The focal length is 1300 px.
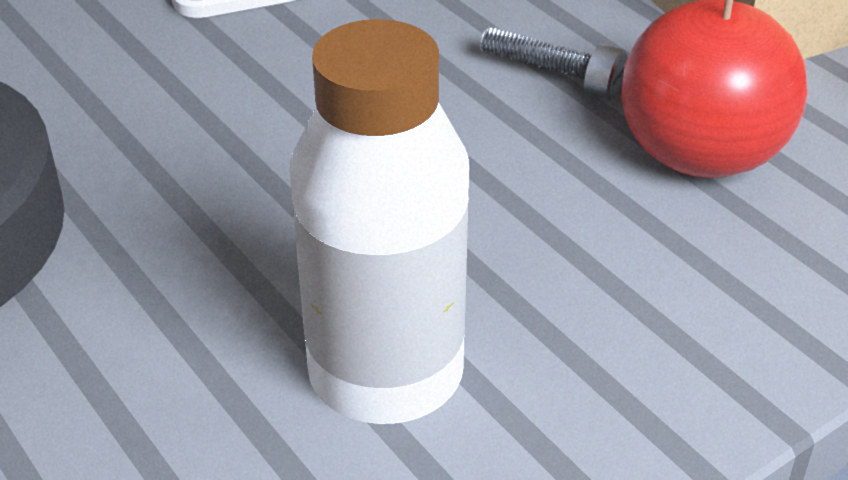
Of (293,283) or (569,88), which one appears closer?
(293,283)

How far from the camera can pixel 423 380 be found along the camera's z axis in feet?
1.16

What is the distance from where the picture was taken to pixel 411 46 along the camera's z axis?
1.009ft

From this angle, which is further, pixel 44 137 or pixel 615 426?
pixel 44 137

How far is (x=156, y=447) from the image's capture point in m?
0.35

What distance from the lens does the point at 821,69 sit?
489 millimetres

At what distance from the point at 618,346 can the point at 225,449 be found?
118mm

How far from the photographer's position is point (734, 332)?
1.269ft

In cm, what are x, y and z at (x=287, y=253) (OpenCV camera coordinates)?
(-4.4, 0.4, 41.3)

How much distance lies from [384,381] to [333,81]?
91mm

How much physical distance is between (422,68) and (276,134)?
6.57 inches

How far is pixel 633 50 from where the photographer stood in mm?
428

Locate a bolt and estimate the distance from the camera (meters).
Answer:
(568, 62), 0.472 meters

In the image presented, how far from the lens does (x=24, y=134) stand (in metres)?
0.40

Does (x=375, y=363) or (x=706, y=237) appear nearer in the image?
(x=375, y=363)

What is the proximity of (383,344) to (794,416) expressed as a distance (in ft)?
0.39

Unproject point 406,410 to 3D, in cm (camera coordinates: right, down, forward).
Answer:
(-0.5, 4.7, 35.8)

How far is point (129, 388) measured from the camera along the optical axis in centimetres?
37.1
